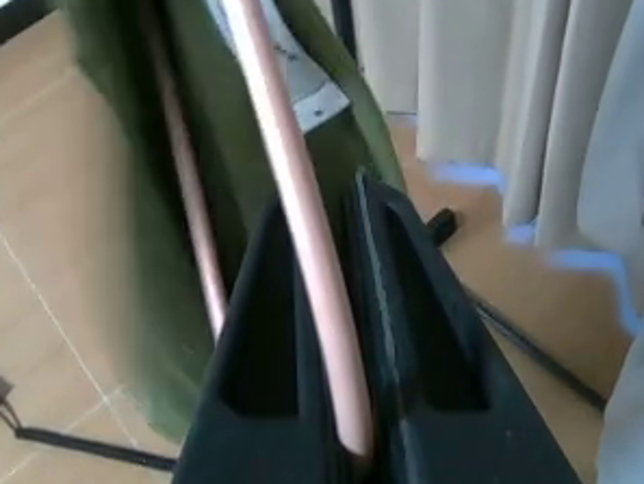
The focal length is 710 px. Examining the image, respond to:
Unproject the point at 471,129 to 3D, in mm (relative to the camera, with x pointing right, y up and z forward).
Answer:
(220, 166, 1053)

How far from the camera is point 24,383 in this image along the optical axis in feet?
4.175

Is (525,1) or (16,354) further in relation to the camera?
(16,354)

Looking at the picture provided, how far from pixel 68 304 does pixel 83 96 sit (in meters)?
0.545

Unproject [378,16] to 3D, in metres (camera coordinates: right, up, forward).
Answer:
(0.086, 0.342, 1.071)

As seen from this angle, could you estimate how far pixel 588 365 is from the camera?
3.511 feet

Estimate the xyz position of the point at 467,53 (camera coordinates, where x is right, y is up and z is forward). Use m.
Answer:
(0.187, 0.243, 0.917)

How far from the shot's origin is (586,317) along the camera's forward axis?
1108 millimetres

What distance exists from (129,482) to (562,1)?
948 mm

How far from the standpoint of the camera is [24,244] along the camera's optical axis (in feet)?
4.711

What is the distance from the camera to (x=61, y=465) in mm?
1177

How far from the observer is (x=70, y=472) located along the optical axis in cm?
117.0

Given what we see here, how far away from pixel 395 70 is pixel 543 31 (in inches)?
14.70

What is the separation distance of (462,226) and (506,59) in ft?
1.253

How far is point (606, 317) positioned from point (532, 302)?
10.9 cm

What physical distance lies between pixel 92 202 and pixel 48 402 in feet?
1.402

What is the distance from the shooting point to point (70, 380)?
1256mm

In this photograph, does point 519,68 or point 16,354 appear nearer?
point 519,68

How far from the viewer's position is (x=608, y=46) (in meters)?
0.801

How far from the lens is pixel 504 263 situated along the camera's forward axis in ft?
3.875
